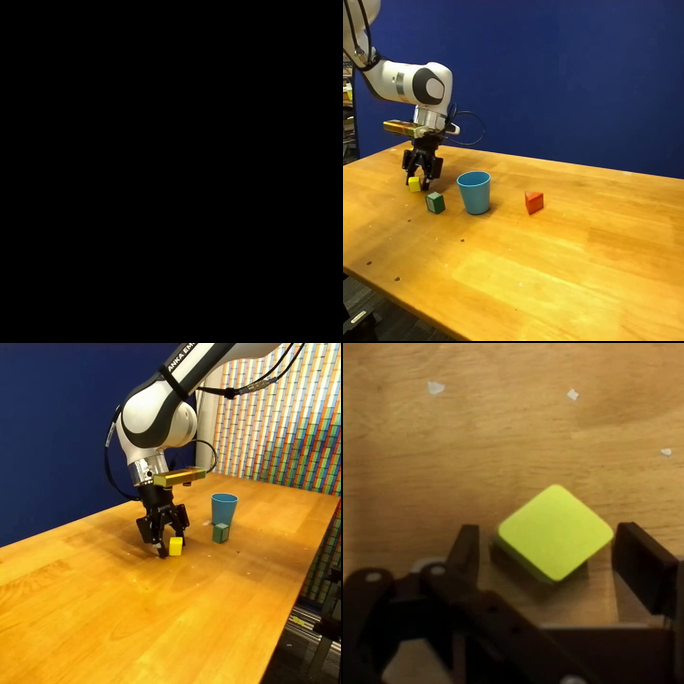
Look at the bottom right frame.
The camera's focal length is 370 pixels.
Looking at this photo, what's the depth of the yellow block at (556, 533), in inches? around 6.5 inches
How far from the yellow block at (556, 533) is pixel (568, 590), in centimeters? around 3.6 centimeters
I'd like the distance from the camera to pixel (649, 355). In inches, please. around 8.1 inches
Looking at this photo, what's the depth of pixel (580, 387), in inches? around 7.8 inches
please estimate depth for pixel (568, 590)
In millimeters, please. around 185 millimeters
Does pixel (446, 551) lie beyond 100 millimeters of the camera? yes
